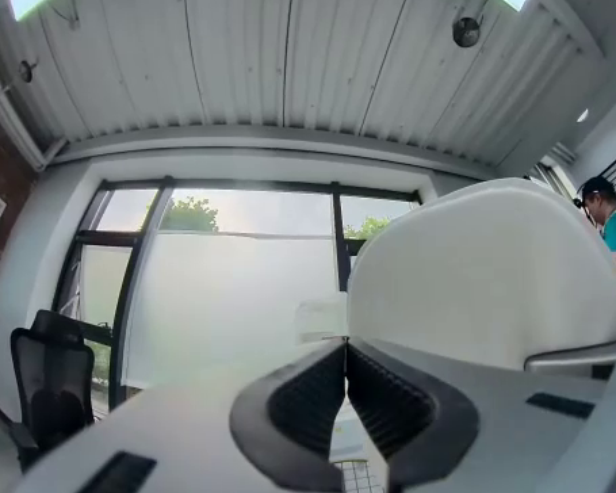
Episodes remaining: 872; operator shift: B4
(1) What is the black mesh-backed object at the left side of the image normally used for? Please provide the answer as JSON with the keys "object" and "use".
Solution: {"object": "office chair", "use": "sitting, typically while working at a desk"}
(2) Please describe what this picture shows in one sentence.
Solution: The picture shows a wide-angle view of a room with a corrugated ceiling and large dark-framed windows, with black gripper fingers in the foreground, a large white rounded object beside them, a black mesh-backed chair on the left and a person wearing a dark cap at the right edge.
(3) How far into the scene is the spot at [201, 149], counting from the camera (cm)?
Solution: 168 cm.
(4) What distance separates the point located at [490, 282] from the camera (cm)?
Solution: 13 cm.
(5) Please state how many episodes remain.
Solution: 872 episodes
